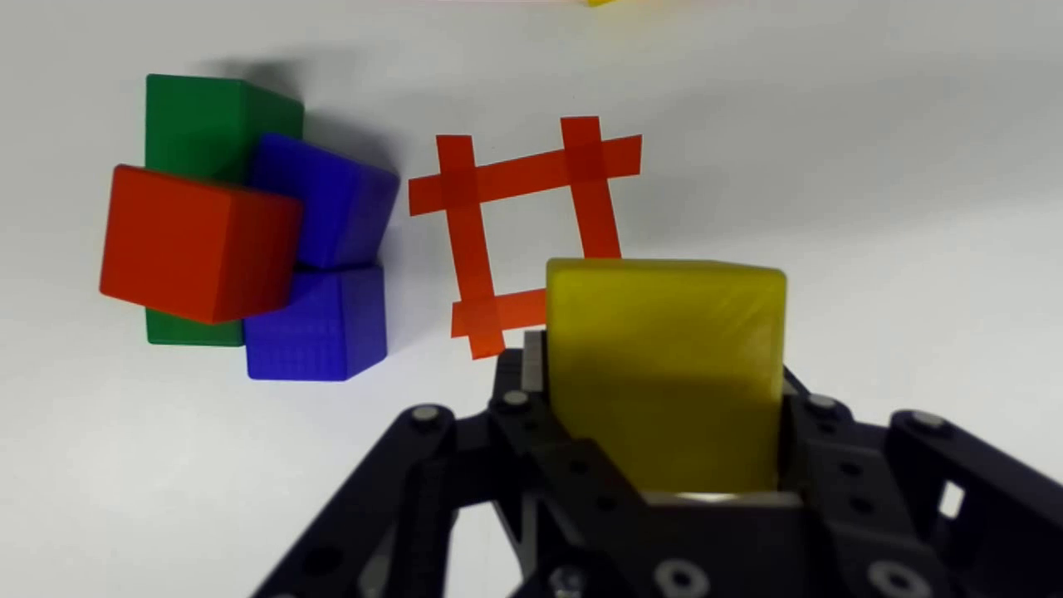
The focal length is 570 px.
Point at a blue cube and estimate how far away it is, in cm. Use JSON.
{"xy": [345, 189], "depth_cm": 24.7}
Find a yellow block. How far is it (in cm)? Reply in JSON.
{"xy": [662, 326], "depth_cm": 12.7}
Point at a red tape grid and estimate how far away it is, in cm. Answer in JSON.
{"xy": [592, 160], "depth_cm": 27.6}
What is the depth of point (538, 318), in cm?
28.9
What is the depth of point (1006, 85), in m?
0.245
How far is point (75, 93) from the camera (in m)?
0.319
